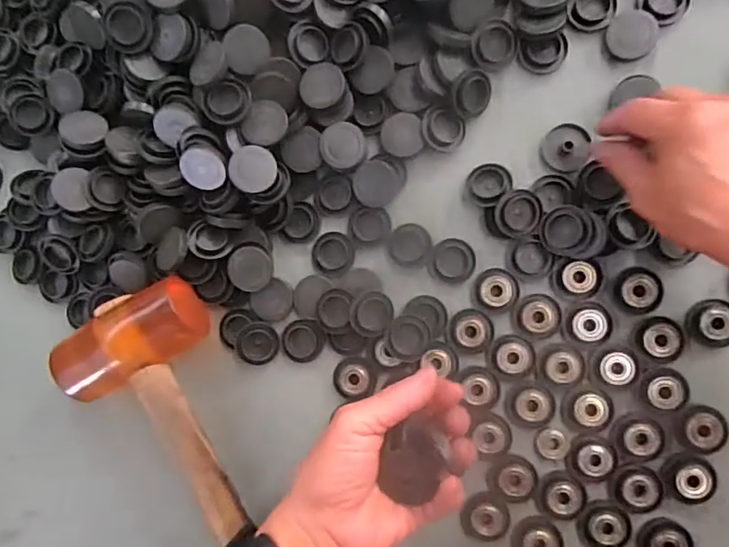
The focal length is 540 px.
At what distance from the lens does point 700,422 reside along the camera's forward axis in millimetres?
360

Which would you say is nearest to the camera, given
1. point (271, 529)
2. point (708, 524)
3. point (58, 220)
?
point (271, 529)

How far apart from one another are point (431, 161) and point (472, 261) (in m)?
0.080

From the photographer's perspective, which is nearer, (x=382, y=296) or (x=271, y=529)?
(x=271, y=529)

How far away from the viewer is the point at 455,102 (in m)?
0.378

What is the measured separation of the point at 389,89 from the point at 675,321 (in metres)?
0.259

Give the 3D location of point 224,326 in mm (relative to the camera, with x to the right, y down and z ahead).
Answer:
(-109, 41, 421)

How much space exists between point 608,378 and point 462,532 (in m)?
0.153

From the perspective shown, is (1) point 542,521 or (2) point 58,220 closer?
(1) point 542,521

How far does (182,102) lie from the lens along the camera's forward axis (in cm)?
38.0

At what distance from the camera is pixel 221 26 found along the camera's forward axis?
380mm

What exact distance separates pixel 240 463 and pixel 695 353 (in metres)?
0.340

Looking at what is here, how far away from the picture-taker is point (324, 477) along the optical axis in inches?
10.91

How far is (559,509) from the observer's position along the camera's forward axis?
1.210ft

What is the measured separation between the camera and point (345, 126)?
0.395 m

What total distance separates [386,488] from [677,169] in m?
0.227

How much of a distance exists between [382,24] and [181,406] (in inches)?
12.11

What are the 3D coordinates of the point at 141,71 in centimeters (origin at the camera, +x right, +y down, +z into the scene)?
(-16.0, -14.5, 38.9)

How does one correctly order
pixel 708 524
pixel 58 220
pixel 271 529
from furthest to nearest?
pixel 58 220 → pixel 708 524 → pixel 271 529

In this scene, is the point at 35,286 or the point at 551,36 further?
the point at 35,286

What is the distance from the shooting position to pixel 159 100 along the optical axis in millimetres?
389

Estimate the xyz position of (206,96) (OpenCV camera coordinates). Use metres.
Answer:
(-0.112, -0.125, 0.381)

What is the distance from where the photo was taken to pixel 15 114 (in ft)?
1.404
